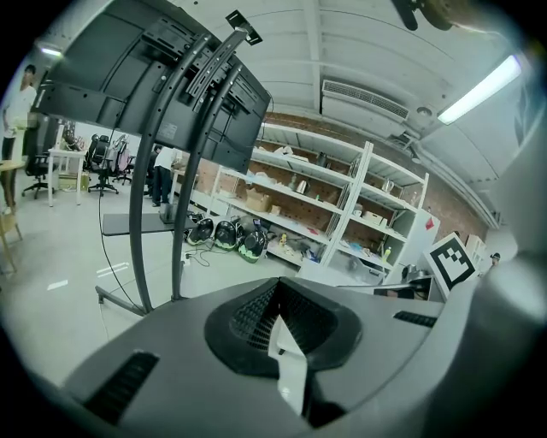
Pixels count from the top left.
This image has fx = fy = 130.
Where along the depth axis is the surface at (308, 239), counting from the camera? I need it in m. About 2.280 metres from the camera.
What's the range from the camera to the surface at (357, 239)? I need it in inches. I'd estimate 80.3 inches.
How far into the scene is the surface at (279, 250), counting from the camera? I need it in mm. It's about 1812 millimetres away.
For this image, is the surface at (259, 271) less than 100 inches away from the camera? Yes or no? Yes.
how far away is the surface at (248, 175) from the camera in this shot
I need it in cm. Somewhere near 181.6 centimetres.
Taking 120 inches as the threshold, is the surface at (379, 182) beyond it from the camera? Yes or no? No.
